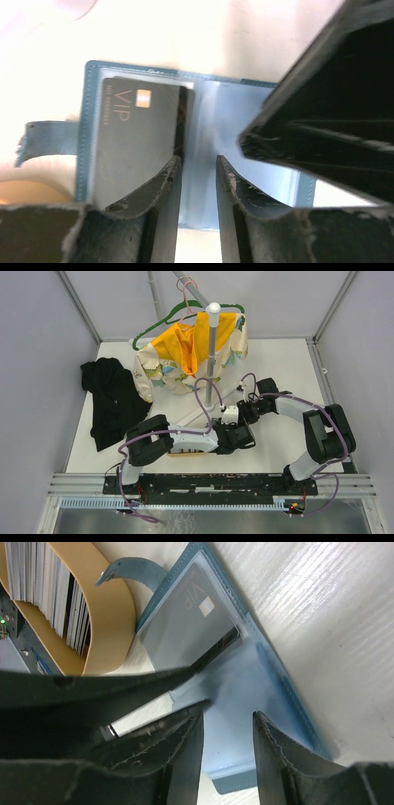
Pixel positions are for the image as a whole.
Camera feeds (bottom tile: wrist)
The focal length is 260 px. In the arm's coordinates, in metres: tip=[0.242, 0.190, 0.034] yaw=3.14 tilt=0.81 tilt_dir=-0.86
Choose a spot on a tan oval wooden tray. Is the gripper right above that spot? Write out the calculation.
Tan oval wooden tray: at (110, 607)
Where the gripper would land: (245, 705)
Offset right in the picture ≈ -0.108 m
Offset up in the picture ≈ 0.060 m
Picture right, in the arm's axes = (cos(yaw), sin(yaw)) = (cos(3.14), sin(3.14)) = (-1.000, 0.002)
Picture up, in the arm's axes = (-sin(yaw), cos(yaw)) = (-0.002, -1.000)
Move = offset right × picture right + offset up × picture up = -0.108 × (-1.000, 0.002) + 0.060 × (-0.002, -1.000) = (0.108, -0.060) m
Target = tip + move = (0.242, 0.190) + (0.108, -0.060) = (0.350, 0.130) m
Distance to move = √(0.108² + (-0.060)²) = 0.124 m
Lined up (within 0.02 m)? 0.124 ≥ 0.02, so no
